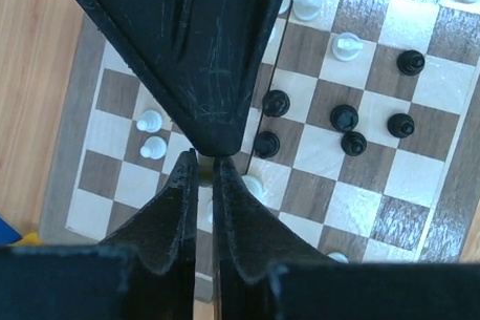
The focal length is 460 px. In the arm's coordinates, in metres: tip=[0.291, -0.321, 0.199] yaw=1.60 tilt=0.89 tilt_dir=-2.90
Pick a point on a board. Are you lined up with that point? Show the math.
Board: pixel (377, 206)
Going straight down, the gripper lands at: (273, 126)
Gap right in the picture ~ 0.071 m
Gap up in the picture ~ -0.048 m
Picture right, in the arm's axes = (cos(yaw), sin(yaw)) = (cos(1.60), sin(1.60)) = (-0.029, 1.000)
Picture up, in the arm's axes = (-sin(yaw), cos(yaw)) = (-1.000, -0.029)
Move = gap right * picture right + gap up * picture up = 0.071 * (-0.029, 1.000) + (-0.048) * (-1.000, -0.029) = (0.046, 0.072) m
Goal = tip + move = (0.291, -0.321) + (0.046, 0.072) = (0.337, -0.249) m
Distance to move = sqrt(0.046**2 + 0.072**2) = 0.085 m
Lined up (within 0.02 m)? 0.085 >= 0.02, so no
